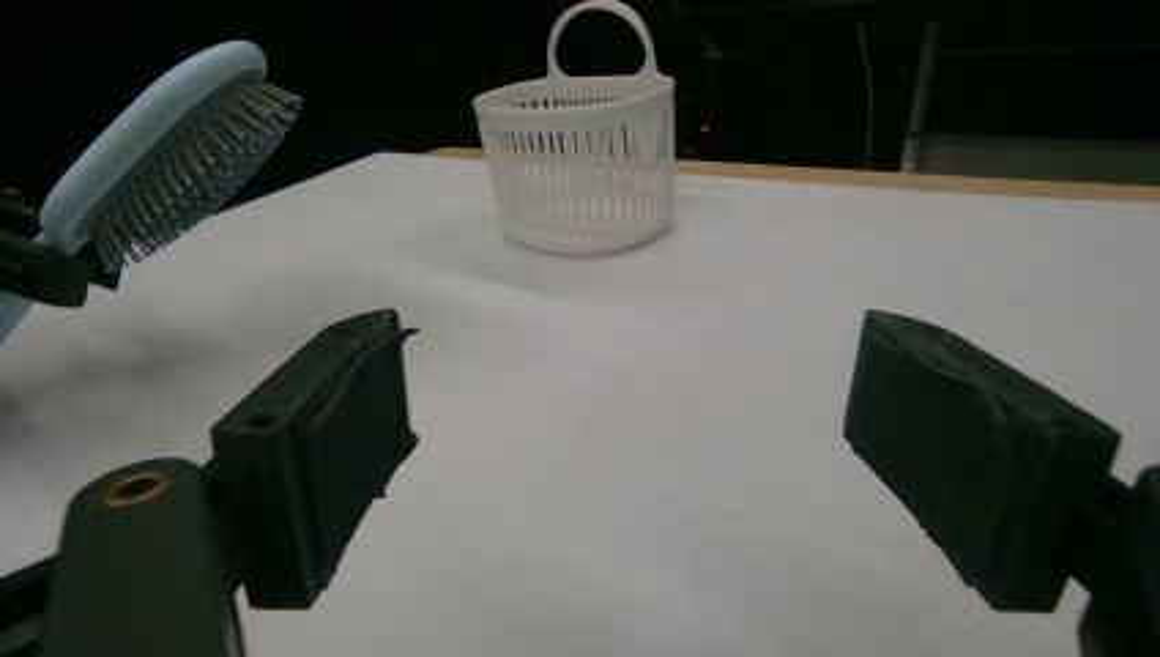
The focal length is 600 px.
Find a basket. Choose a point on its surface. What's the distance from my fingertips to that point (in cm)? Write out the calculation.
Where the fingertips would meet: pixel (626, 362), depth ≈ 11.2 cm
Basket: pixel (578, 140), depth ≈ 33.8 cm
Forward = object depth - fingertip depth = 33.8 - 11.2 = 22.6 cm
Right of the fingertips ≈ -0.9 cm
Down from the fingertips ≈ -11.3 cm
Total distance = √(forward² + right² + down²) = √(22.6² + (-0.9)² + (-11.3)²) = 25.3 cm
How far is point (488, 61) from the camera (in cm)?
165.8
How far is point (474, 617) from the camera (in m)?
0.17
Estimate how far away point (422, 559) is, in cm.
19.4
